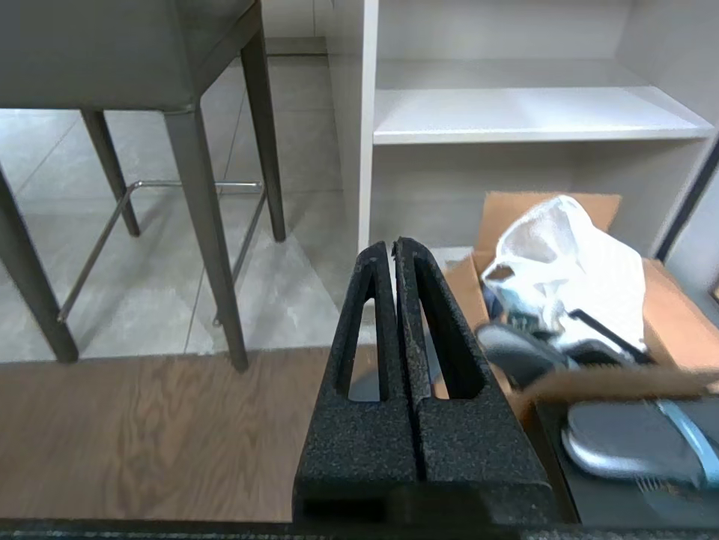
the spot at (430,234) distance to camera: 112.4cm
the open shelves seen at (535,112) observed depth: 78.3cm
front-most of the spot at (8,153), the spot at (109,370): the spot at (109,370)
